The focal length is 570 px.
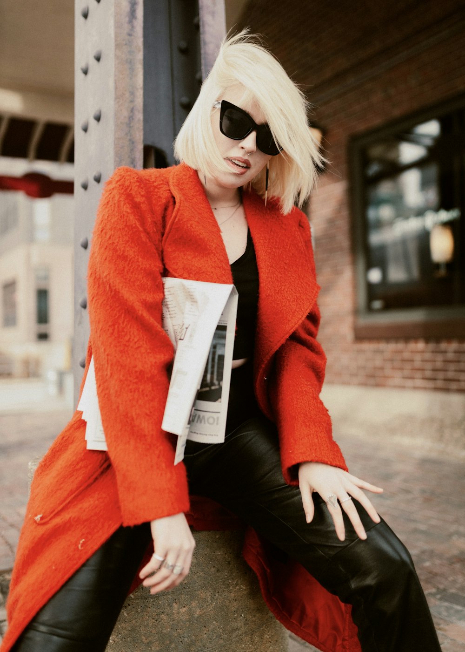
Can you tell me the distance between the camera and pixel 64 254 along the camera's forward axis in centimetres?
2897

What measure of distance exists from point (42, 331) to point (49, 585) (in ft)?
92.2

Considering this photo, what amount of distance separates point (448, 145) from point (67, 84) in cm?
552

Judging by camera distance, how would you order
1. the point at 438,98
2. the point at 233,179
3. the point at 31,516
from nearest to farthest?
the point at 31,516
the point at 233,179
the point at 438,98

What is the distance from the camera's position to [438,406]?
6.67 meters

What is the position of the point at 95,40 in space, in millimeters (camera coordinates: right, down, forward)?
(-503, -1048, 2105)

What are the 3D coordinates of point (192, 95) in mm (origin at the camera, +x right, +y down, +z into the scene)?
(-160, -915, 2281)

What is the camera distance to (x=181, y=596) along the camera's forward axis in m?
1.77

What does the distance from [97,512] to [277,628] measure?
36.6 inches

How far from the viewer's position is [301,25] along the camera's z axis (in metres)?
8.65

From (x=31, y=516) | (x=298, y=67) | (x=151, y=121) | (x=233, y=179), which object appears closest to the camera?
(x=31, y=516)

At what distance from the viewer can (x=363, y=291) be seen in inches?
313

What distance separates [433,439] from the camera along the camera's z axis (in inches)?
246

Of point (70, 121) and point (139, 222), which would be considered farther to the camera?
point (70, 121)

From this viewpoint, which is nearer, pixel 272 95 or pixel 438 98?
pixel 272 95

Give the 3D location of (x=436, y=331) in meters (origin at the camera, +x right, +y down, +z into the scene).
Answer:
(2.44, 0.06, 6.83)

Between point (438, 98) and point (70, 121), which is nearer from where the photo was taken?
point (438, 98)

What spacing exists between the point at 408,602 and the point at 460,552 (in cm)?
224

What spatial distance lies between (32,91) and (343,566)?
8.92 meters

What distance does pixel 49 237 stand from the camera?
29.1 meters

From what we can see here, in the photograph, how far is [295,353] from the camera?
1754mm

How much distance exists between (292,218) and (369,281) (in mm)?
6363

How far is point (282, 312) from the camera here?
1.67 metres
